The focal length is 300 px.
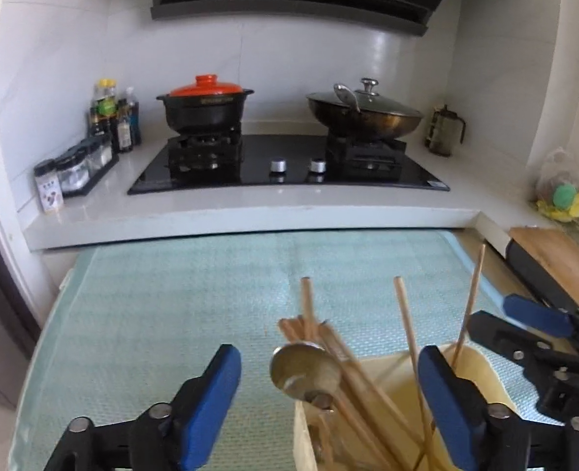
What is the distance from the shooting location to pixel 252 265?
48.9 centimetres

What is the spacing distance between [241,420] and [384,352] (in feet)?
0.643

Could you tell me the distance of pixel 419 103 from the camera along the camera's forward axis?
40.06 inches

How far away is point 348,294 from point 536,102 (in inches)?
30.13

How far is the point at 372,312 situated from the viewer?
41.3 centimetres

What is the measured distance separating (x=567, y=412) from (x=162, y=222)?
579 mm

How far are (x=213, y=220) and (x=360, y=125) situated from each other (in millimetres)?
408

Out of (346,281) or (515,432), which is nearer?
(515,432)

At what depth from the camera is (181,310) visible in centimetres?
40.2

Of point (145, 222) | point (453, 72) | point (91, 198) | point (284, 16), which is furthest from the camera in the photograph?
point (453, 72)

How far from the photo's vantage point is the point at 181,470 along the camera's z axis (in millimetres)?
59

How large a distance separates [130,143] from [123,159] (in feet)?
0.323

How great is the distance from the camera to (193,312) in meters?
0.399

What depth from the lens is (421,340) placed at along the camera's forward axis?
0.368 m

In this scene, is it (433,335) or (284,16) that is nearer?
(433,335)

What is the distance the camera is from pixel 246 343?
14.25 inches

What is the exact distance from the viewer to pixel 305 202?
0.565 metres

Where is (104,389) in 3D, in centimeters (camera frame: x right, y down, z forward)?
(-23.2, 17.3, 28.2)

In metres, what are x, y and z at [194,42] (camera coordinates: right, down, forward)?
(-0.331, -0.641, 0.823)

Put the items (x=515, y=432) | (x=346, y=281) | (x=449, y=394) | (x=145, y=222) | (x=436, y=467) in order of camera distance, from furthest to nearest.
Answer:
(x=145, y=222) → (x=346, y=281) → (x=436, y=467) → (x=449, y=394) → (x=515, y=432)

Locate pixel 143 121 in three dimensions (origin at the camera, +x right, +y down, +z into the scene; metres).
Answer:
(-0.517, -0.403, 0.924)

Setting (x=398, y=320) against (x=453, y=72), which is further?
(x=453, y=72)

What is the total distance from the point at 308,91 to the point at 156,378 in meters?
0.966
